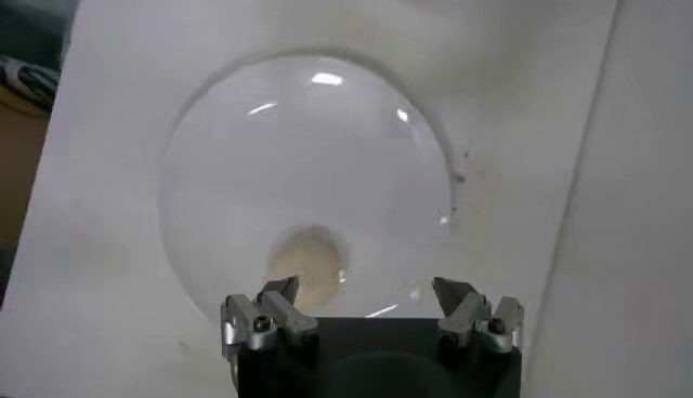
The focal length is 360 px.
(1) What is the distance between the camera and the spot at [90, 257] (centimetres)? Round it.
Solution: About 37 cm.
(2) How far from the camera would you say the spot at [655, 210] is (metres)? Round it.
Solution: About 0.35 m.
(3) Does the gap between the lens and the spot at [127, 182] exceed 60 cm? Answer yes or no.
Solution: No.
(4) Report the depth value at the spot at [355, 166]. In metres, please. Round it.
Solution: About 0.41 m.
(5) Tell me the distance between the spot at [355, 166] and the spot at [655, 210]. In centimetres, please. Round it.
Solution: About 31 cm.
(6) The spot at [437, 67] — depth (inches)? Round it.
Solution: About 17 in.
